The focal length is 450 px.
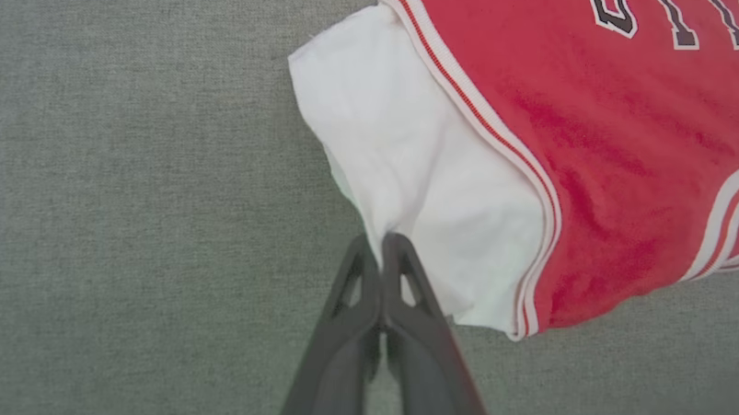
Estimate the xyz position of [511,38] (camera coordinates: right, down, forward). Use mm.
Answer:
(62, -75, 191)

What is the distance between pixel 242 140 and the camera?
184 millimetres

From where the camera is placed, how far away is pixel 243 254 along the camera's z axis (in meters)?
0.18

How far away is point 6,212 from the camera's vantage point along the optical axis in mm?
175

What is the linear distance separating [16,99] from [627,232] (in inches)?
9.94

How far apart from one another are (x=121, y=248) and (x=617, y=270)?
194 millimetres

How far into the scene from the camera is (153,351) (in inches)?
6.92

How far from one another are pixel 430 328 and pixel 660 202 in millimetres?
160

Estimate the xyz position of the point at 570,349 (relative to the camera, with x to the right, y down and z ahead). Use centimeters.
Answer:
(8.3, 5.9, 18.9)

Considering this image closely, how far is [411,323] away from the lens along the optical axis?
2.97 inches

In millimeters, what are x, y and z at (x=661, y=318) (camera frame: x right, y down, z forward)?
(126, 48, 192)

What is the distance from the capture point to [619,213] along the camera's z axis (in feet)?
0.60

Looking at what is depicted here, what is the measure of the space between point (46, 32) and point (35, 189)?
0.07 metres

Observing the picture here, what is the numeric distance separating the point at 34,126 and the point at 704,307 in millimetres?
291

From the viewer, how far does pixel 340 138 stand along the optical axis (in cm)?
15.5

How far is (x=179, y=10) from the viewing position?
18.9cm

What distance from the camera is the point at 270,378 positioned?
0.585 feet

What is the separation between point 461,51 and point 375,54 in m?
0.04
